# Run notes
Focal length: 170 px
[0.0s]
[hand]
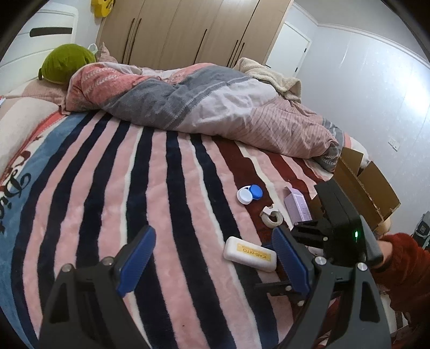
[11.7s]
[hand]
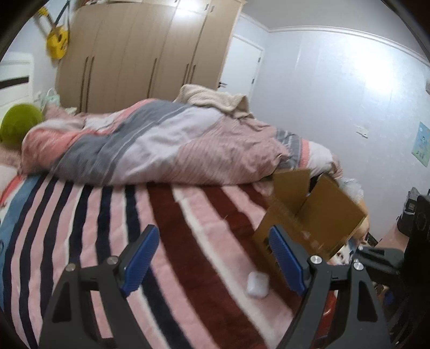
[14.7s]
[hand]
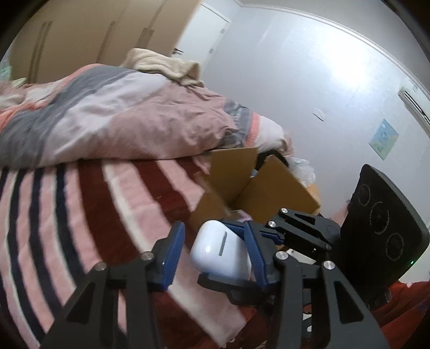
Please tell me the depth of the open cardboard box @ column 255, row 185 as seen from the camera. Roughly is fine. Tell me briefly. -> Roughly 36cm.
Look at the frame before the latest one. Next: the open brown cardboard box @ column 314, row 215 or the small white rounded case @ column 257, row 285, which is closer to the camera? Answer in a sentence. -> The small white rounded case is nearer.
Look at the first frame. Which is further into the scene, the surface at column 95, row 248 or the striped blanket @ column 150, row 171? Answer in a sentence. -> The striped blanket @ column 150, row 171 is deeper.
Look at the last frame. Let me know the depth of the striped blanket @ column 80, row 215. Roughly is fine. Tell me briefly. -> Roughly 22cm.
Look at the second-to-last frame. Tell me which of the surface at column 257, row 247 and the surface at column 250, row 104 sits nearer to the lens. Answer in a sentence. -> The closer one is the surface at column 257, row 247.
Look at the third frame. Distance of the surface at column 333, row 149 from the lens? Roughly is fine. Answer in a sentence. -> It's roughly 153cm from the lens.
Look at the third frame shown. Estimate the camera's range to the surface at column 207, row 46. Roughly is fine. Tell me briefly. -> 219cm, roughly.
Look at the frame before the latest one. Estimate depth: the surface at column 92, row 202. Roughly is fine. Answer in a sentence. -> The depth is 33cm.
